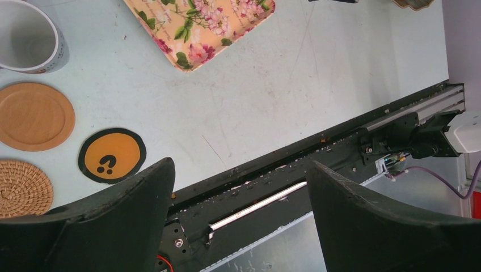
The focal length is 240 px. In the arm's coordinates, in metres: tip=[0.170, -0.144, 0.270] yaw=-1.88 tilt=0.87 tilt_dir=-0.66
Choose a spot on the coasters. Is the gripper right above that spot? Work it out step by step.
Coasters: at (34, 116)
Spot straight below the gripper: (178, 135)
Gap right in the picture ≈ -0.186 m
Gap up in the picture ≈ 0.032 m
Picture right, in the arm's axes = (cos(yaw), sin(yaw)) = (cos(-1.88), sin(-1.88)) = (-0.304, -0.953)
Picture up, in the arm's axes = (-sin(yaw), cos(yaw)) = (0.953, -0.304)
Move = gap right · picture right + gap up · picture up = -0.186 · (-0.304, -0.953) + 0.032 · (0.953, -0.304) = (0.087, 0.168) m
Target = tip + move = (0.170, -0.144) + (0.087, 0.168) = (0.257, 0.024) m
Length of the move = √(0.087² + 0.168²) = 0.189 m
Lined up (within 0.02 m)? 0.189 ≥ 0.02, so no
